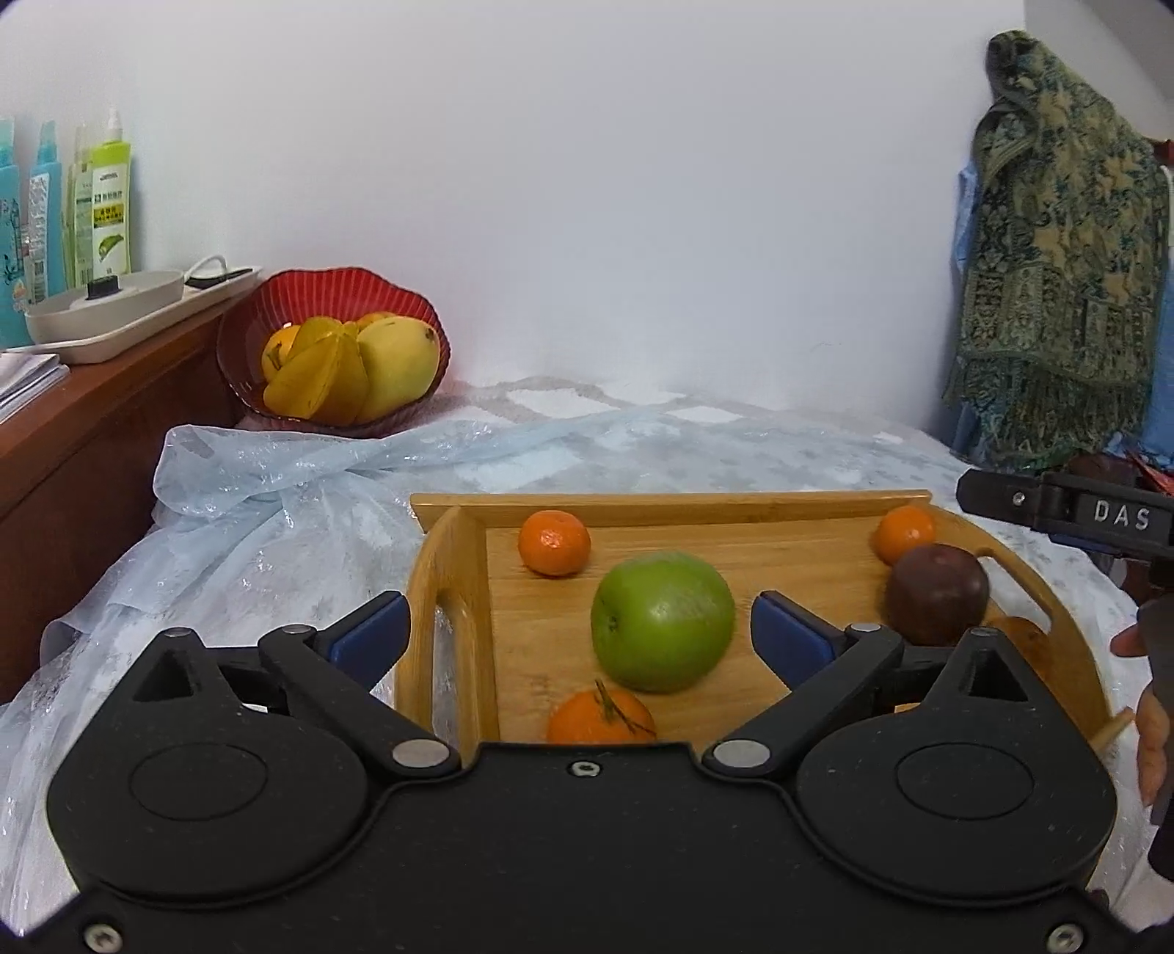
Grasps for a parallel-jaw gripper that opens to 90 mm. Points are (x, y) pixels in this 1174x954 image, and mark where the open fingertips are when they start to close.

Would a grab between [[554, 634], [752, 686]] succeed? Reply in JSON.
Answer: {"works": false, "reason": "slips"}

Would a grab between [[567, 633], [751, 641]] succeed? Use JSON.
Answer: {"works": true}

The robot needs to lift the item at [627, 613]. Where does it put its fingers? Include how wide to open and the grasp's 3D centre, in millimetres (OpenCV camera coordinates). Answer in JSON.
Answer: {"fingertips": [[564, 613], [754, 654]], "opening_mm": 81, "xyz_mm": [30, 71, 217]}

